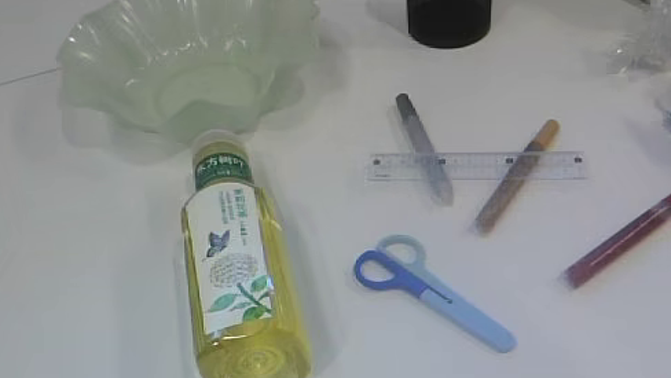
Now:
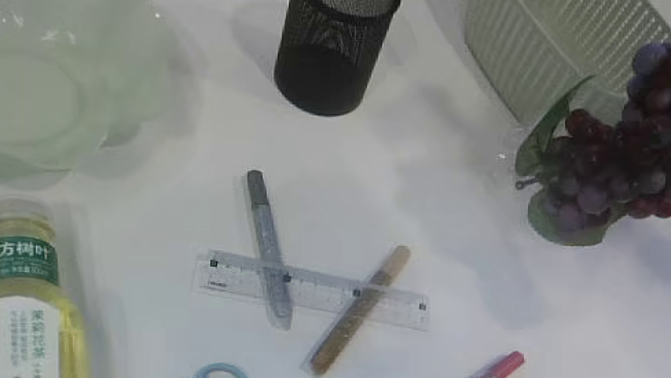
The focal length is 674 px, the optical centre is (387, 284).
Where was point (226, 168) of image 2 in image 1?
[376, 101]
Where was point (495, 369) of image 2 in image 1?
[670, 199]
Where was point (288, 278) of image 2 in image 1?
[443, 161]
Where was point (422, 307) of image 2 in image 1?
[578, 160]
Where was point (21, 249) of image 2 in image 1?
[222, 160]
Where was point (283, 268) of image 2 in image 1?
[438, 155]
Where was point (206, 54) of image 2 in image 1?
[349, 31]
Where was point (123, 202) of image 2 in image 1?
[298, 142]
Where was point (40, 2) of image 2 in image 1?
[217, 22]
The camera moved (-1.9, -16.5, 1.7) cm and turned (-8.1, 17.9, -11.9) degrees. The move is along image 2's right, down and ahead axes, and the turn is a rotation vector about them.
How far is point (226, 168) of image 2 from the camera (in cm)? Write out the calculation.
Match in image 1: (376, 101)
Lens distortion: small
Corrected for the turn = (376, 101) rotated by (8.1, -17.9, 11.9) degrees = (206, -39)
Shift in y = -39 - 168 = -207 px
Pixels from centre = -39 - 284 = -323 px
Depth = (focal length * move down - pixels from centre * move ahead) / shift = (674 * (-16.5) - (-323) * 1.7) / (-207) = (-11121 - (-549.1)) / (-207) = -10571.9 / (-207) = 51.1 cm
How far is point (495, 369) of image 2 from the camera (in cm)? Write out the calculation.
Match in image 1: (670, 199)
Lens distortion: small
Corrected for the turn = (670, 199) rotated by (8.1, -17.9, 11.9) degrees = (469, 147)
Shift in y = 147 - 369 = -222 px
Pixels from centre = 147 - 284 = -137 px
Depth = (focal length * move down - pixels from centre * move ahead) / shift = (674 * (-16.5) - (-137) * 1.7) / (-222) = (-11121 - (-232.9)) / (-222) = -10888.1 / (-222) = 49.0 cm
